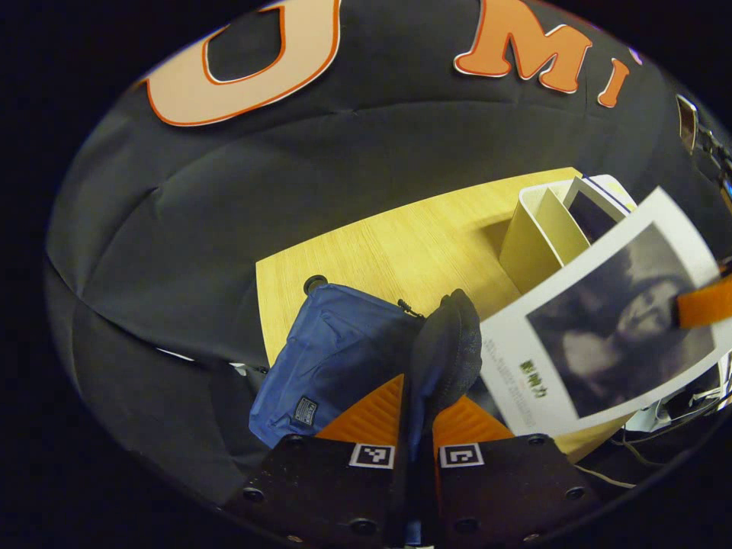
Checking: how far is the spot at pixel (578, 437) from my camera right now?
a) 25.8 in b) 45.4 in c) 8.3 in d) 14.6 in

c) 8.3 in

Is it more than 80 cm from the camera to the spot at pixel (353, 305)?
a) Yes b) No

b) No

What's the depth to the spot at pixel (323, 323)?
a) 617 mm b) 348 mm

b) 348 mm

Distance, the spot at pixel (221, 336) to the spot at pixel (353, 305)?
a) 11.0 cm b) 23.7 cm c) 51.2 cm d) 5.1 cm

c) 51.2 cm

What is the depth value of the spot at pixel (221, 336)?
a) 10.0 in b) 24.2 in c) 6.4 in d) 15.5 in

b) 24.2 in

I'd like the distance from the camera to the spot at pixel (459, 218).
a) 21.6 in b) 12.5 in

a) 21.6 in

